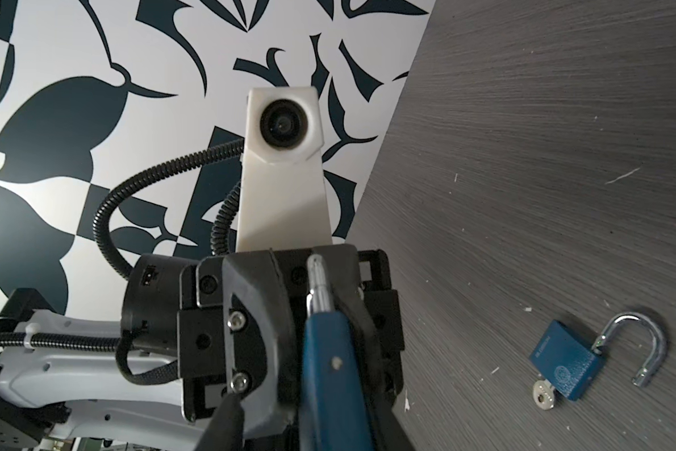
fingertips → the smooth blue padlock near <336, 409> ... 2 centimeters
